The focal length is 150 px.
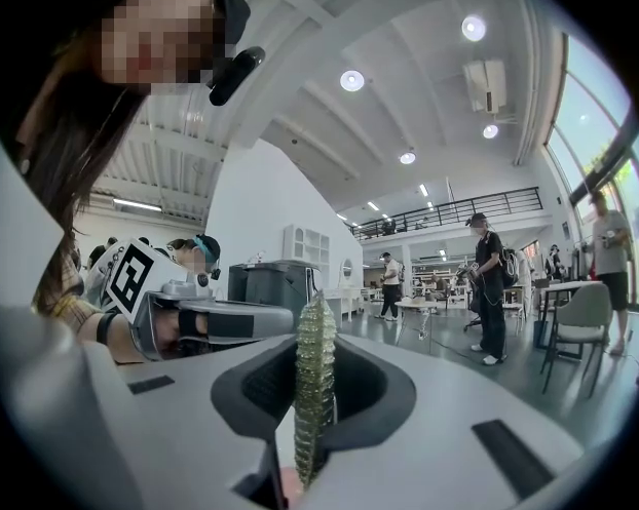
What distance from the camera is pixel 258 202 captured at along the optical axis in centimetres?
224.8

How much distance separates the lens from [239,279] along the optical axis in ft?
4.988

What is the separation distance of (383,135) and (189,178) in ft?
18.913

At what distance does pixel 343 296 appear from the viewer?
306.3 cm

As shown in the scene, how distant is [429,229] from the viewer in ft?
14.993

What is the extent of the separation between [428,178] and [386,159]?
1.837 meters

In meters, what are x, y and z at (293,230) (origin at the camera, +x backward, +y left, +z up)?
(-2.582, 0.445, 0.419)

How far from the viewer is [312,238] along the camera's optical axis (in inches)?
114.04

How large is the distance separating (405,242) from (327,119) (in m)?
4.841

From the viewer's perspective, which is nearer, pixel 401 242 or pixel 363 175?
pixel 401 242

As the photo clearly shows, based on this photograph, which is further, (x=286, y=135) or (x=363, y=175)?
(x=363, y=175)

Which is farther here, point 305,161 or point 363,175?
point 363,175

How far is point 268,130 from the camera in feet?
12.781

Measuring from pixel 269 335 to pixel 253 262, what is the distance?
1213mm

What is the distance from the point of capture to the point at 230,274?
154.2 centimetres

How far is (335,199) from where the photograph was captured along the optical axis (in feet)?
22.199

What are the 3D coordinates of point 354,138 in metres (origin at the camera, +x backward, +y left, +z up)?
(-4.480, -1.203, 3.993)
